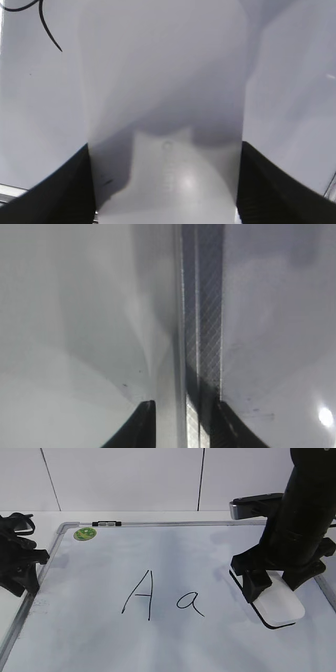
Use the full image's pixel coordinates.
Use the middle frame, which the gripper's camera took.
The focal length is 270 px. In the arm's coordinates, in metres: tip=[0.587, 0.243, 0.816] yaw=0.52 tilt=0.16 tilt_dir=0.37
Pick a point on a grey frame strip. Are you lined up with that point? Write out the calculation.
Grey frame strip: pixel (202, 336)
Spot straight below the gripper: (181, 414)
Gap right in the picture ≈ 0.008 m
Gap up in the picture ≈ 0.039 m
Picture right, in the arm's axes = (cos(yaw), sin(yaw)) = (cos(0.52), sin(0.52)) = (0.868, 0.497)
Picture up, in the arm's axes = (-sin(yaw), cos(yaw)) = (-0.497, 0.868)
Move = gap right * picture right + gap up * picture up = 0.008 * (0.868, 0.497) + 0.039 * (-0.497, 0.868) = (-0.012, 0.038) m
New position = tip + move = (0.587, 0.243) + (-0.012, 0.038) = (0.575, 0.281) m
Distance to move = sqrt((-0.012)^2 + 0.038^2) = 0.040 m
Lined up (within 0.02 m)? 0.040 >= 0.02, so no
